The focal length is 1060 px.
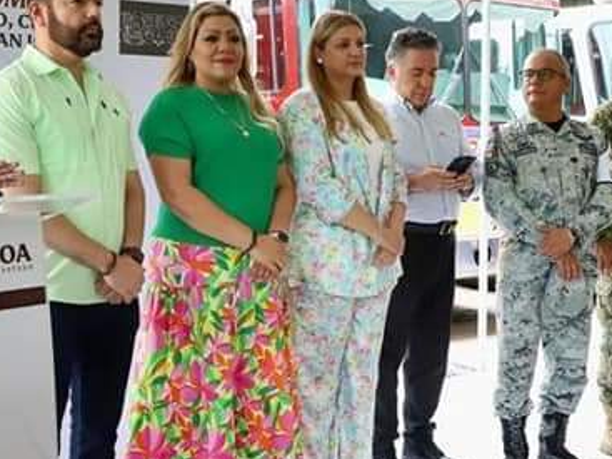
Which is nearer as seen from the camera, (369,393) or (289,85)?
(369,393)

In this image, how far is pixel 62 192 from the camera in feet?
7.70

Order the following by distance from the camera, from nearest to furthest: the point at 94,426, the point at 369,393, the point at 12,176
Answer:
the point at 12,176 < the point at 94,426 < the point at 369,393

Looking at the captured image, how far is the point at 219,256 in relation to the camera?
2646 mm

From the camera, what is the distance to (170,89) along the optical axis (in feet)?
8.63

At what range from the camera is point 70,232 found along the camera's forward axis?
7.61 ft

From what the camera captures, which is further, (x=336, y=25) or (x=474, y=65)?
(x=474, y=65)

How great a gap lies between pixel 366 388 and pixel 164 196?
32.2 inches

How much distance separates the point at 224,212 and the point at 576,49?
599cm

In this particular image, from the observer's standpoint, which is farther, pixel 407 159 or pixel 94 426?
pixel 407 159

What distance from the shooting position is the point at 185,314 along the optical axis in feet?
8.71

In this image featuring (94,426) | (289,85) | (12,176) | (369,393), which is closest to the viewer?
(12,176)

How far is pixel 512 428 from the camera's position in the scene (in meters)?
3.44

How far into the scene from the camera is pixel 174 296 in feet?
8.70

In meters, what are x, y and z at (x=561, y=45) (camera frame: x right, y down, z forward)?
(1.94, -1.39, 8.03)

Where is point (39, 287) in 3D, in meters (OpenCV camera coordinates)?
(-0.45, 0.10, 1.81)

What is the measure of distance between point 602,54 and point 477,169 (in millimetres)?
4949

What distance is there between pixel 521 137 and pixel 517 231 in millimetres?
291

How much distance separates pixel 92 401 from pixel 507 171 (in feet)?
4.99

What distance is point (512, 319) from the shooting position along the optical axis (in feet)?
11.1

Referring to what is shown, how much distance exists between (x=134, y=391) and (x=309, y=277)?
1.79 feet

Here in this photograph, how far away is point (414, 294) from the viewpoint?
3342 mm

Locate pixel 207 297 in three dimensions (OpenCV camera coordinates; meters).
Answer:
(-0.24, 0.17, 2.65)
